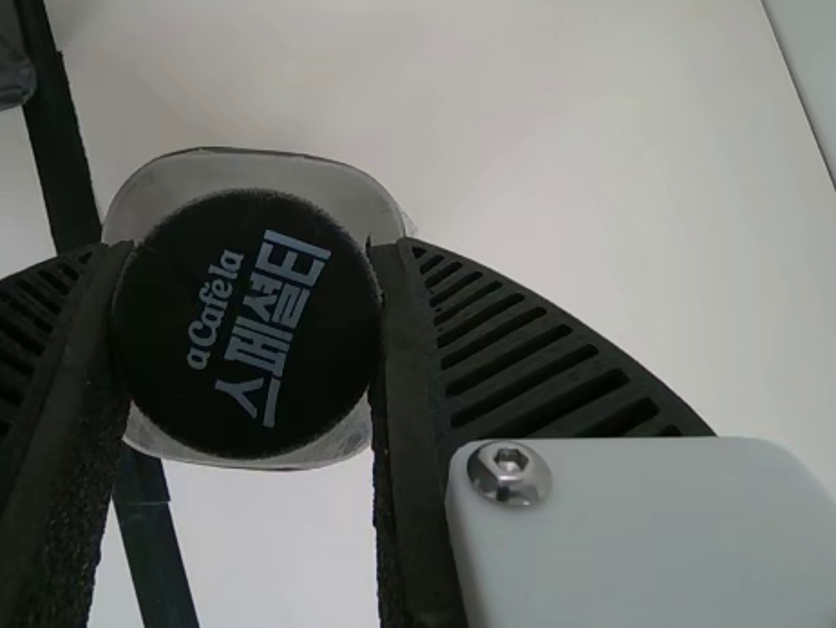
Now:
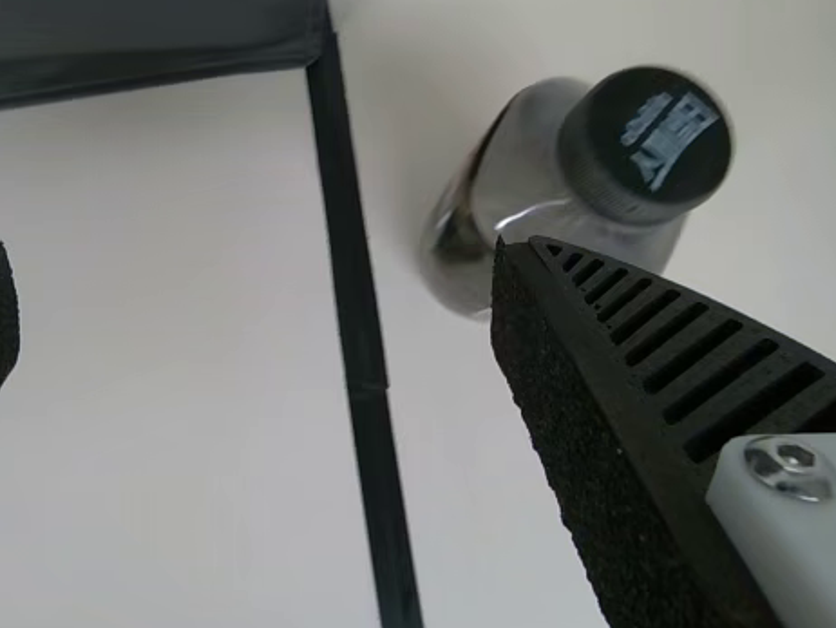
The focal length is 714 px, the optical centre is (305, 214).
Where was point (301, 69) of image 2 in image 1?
[17, 108]
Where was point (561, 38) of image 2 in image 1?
[346, 22]
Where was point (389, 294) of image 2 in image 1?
hidden
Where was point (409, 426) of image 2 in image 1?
[199, 543]
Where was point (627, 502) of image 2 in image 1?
on the gripper
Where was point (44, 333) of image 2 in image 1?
out of view
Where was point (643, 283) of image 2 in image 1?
on the gripper
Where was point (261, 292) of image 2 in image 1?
out of view
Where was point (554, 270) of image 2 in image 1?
on the gripper
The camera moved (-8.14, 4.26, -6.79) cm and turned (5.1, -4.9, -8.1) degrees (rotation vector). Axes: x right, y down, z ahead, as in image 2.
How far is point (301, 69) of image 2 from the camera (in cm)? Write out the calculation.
In image 1: (17, 108)
Lens distortion: small
Without the rotation = (17, 108) rotated by (-5.1, 4.9, 8.1) degrees = (101, 141)
Parallax in x = 101 - 301 = -200 px
Pixels from centre = 101 - 305 = -204 px
Depth = (focal length * move right - pixels from centre * move ahead) / parallax = (714 * (-8.14) - (-204) * (-6.79)) / (-200) = (-5811.96 - 1385.16) / (-200) = -7197.12 / (-200) = 36.0 cm
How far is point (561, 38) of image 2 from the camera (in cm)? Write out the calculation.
In image 1: (346, 22)
Lens distortion: small
Without the rotation = (346, 22) rotated by (-5.1, 4.9, 8.1) degrees = (428, 99)
Parallax in x = 428 - 561 = -133 px
Pixels from centre = 428 - 305 = 123 px
Depth = (focal length * move right - pixels from centre * move ahead) / parallax = (714 * (-8.14) - 123 * (-6.79)) / (-133) = (-5811.96 - (-835.17)) / (-133) = -4976.79 / (-133) = 37.4 cm
